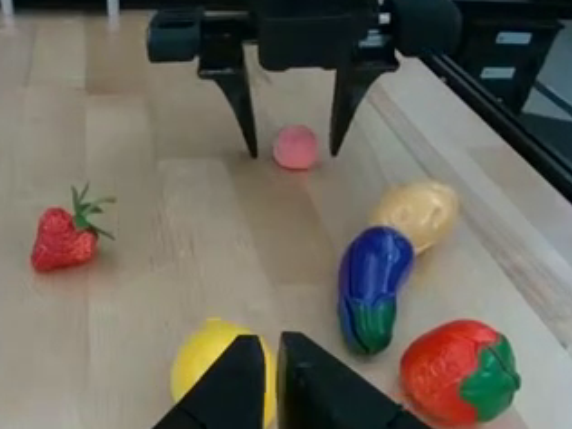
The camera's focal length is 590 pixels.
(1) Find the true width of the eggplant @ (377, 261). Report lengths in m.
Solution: 0.028 meters wide.
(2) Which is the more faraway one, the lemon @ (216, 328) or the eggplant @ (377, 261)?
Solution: The farther one is the eggplant.
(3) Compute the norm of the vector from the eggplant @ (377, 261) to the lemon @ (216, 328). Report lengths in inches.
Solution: 3.9 inches or so.
